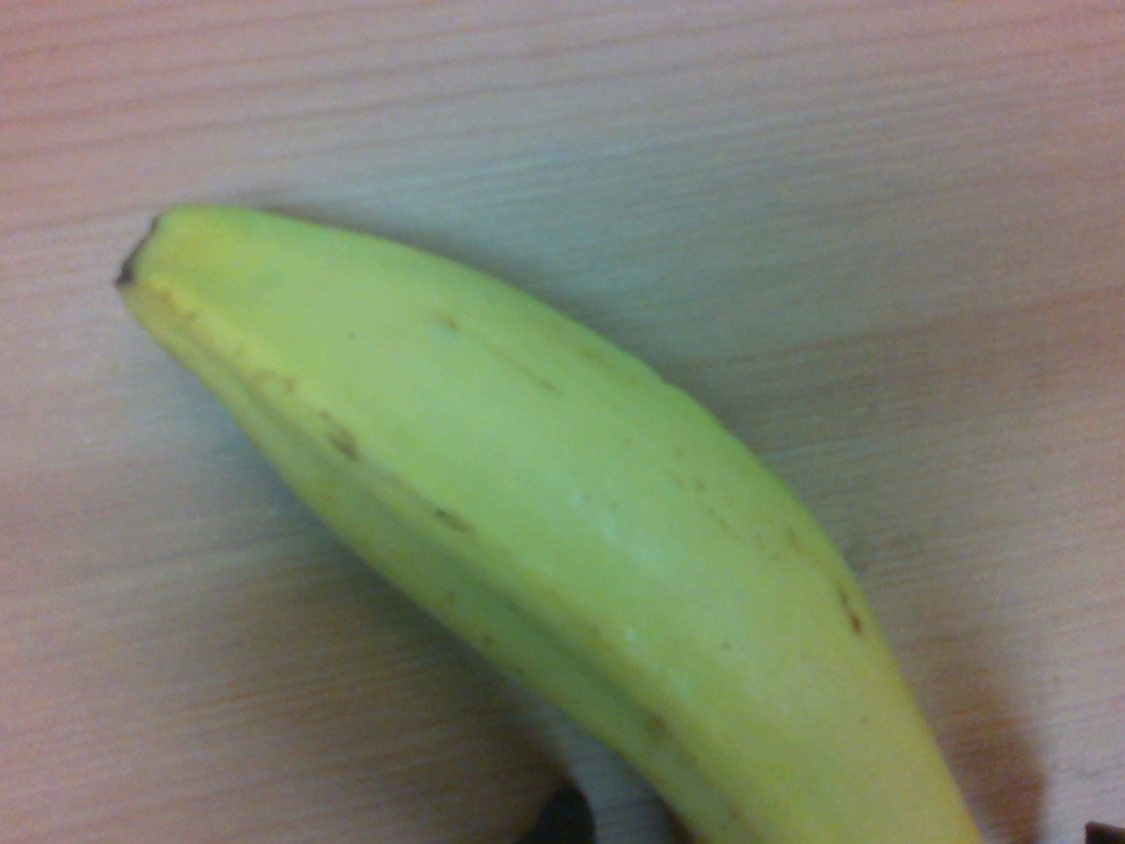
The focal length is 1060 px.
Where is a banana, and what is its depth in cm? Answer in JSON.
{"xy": [521, 475], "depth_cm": 9.3}
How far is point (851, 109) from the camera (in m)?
0.129
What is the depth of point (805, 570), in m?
0.099
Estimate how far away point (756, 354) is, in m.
0.132
